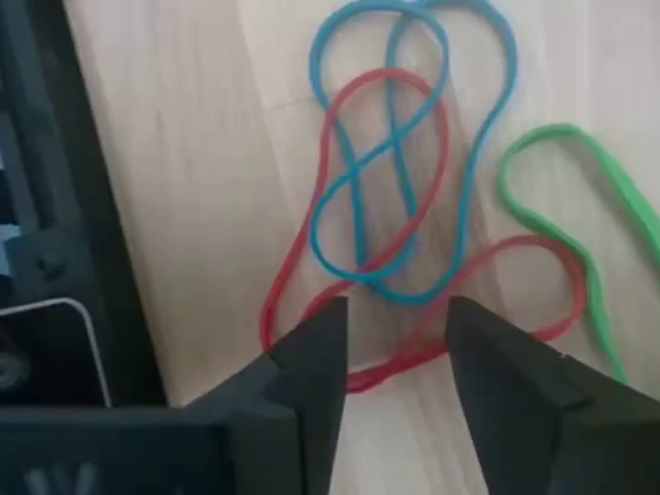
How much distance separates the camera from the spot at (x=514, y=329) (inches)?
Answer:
Estimated at 3.2 inches.
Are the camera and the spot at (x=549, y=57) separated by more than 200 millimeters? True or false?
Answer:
False
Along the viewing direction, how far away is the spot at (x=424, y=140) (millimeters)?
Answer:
Around 89 millimeters.
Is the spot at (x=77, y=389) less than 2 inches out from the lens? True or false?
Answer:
False
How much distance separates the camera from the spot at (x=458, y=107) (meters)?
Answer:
0.087 meters from the camera.
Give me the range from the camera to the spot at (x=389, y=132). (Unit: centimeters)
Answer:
Depth: 9.1 centimeters.
